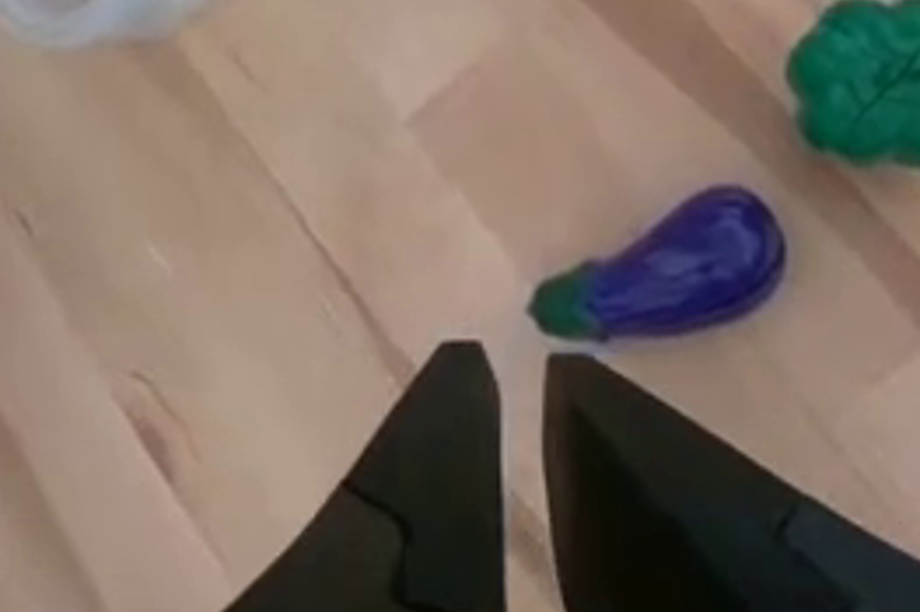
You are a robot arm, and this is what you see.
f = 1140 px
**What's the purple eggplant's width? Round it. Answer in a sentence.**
To fit around the purple eggplant, the fingers should spread 1 inch.

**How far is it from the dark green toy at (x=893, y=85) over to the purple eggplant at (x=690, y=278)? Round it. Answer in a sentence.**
The distance of the dark green toy at (x=893, y=85) from the purple eggplant at (x=690, y=278) is about 3 inches.

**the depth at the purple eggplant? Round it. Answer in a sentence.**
The purple eggplant appears at a camera distance of 12 inches.

